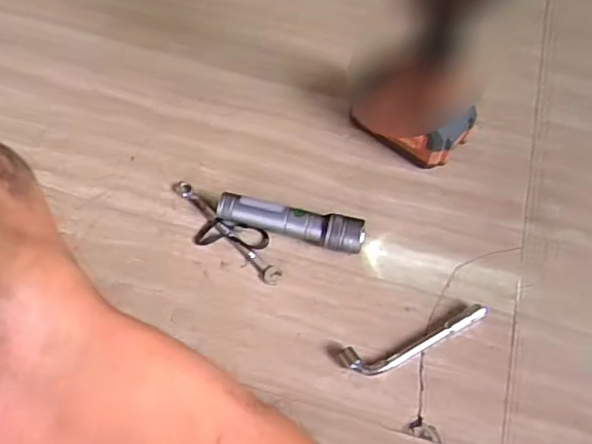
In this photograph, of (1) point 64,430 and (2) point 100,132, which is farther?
(2) point 100,132

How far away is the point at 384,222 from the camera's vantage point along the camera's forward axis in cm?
65.2

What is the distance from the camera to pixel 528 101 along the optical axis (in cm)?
73.6

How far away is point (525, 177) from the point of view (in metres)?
0.686

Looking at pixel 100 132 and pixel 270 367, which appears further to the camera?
pixel 100 132

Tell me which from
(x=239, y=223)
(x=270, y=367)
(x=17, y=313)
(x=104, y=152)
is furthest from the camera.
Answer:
(x=104, y=152)

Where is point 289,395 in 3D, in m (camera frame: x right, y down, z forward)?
(-0.006, 0.157, 0.572)

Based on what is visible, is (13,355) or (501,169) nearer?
(13,355)

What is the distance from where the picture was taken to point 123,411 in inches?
6.48

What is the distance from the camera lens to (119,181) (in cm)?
68.3

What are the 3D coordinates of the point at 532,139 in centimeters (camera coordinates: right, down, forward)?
(26.5, -9.2, 70.5)

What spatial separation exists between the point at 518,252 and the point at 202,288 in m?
0.317

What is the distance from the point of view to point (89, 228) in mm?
652

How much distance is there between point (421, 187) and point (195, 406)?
52.6 centimetres

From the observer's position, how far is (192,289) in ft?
2.037

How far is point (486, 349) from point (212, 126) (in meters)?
0.380

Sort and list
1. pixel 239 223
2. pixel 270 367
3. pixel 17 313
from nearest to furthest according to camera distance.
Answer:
pixel 17 313, pixel 270 367, pixel 239 223

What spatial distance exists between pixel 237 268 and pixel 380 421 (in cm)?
19.7

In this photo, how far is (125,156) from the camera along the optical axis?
0.711 metres

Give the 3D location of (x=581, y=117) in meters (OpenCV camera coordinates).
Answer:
(0.331, -0.121, 0.732)

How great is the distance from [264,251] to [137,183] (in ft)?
0.535

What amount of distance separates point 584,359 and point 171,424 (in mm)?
571

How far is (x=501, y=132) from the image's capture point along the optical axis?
29.46 inches
